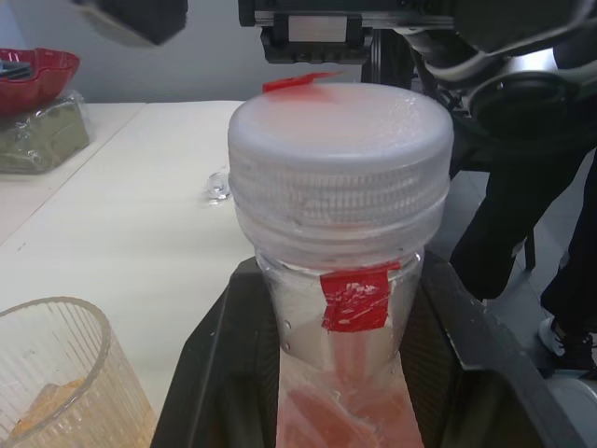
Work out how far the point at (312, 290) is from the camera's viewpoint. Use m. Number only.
0.063

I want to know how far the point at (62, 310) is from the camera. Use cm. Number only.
17.2

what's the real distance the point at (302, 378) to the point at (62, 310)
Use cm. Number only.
14.5

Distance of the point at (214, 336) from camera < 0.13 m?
yes

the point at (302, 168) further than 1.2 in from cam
yes

